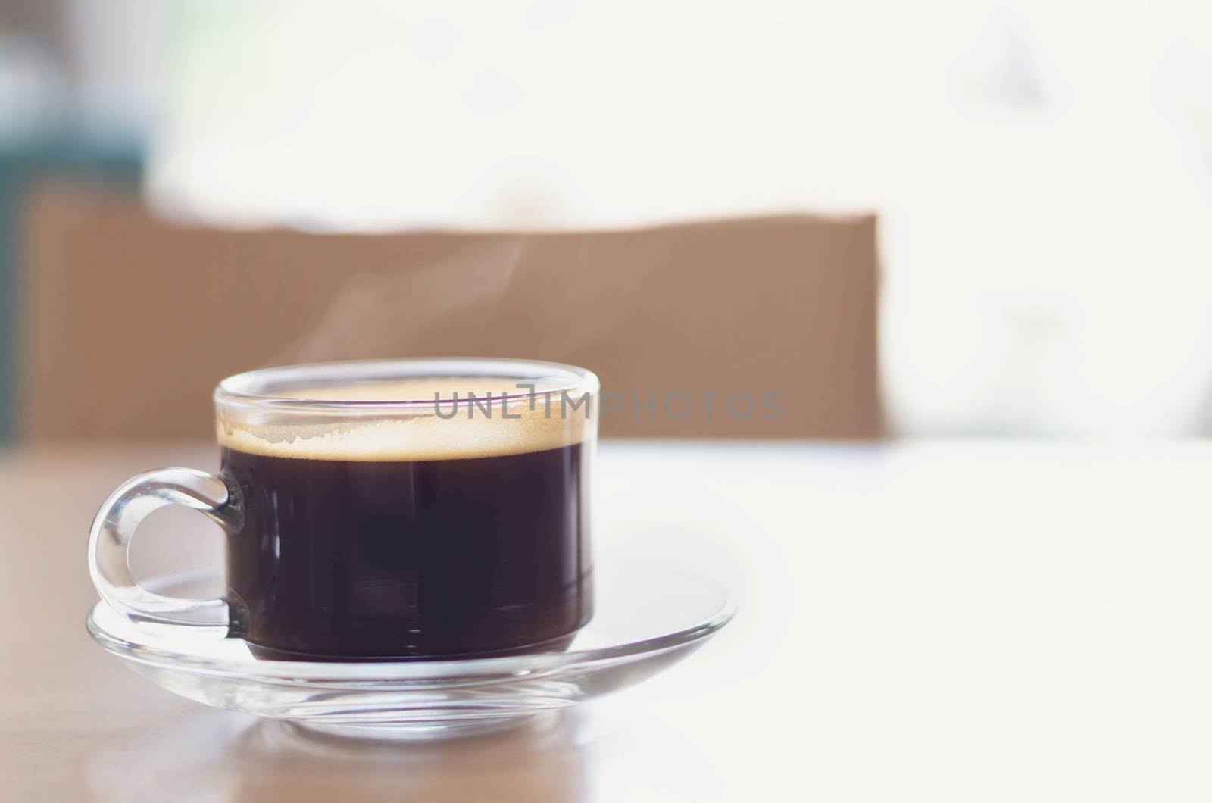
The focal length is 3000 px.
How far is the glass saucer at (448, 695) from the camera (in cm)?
83.6
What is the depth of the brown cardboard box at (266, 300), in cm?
132.2
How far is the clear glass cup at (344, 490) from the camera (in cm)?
89.6
